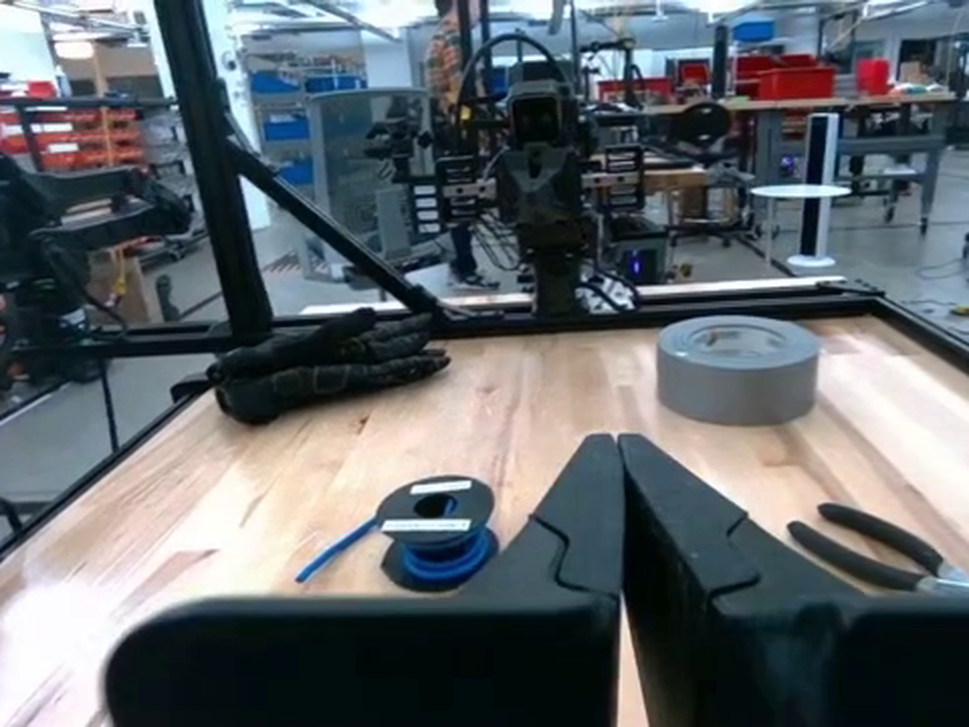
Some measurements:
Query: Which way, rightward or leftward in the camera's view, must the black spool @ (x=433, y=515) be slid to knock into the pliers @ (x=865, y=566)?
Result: Rightward
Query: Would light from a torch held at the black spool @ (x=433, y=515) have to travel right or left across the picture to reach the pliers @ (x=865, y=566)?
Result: Right
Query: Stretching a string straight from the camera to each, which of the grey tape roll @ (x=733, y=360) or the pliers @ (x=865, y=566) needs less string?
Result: The pliers
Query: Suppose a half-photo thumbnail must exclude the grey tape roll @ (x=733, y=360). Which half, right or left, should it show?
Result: Left
